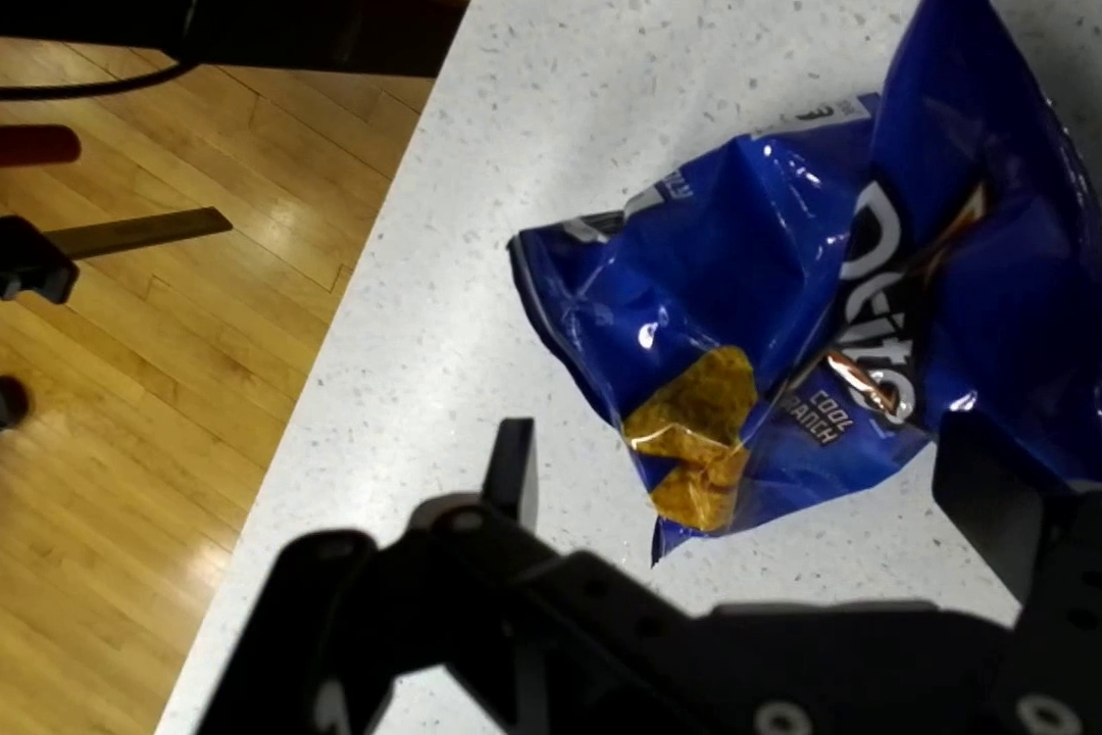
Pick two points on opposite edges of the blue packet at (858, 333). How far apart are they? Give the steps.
Physical size ≈ 12.1 cm
Edge pixels: (631, 452), (1098, 208)
Size in the image = √((1098 − 631)² + (452 − 208)²) = 527 px
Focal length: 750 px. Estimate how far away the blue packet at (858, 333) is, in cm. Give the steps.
Depth = focal length × physical size ÷ size in the image = 750 × 12.1 ÷ 527 = 17.2 cm
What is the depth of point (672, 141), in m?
0.220
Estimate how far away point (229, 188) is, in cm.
130.6
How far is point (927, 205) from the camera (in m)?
0.158
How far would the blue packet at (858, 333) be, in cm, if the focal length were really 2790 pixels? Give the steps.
Depth = focal length × physical size ÷ size in the image = 2790 × 12.1 ÷ 527 = 64.1 cm
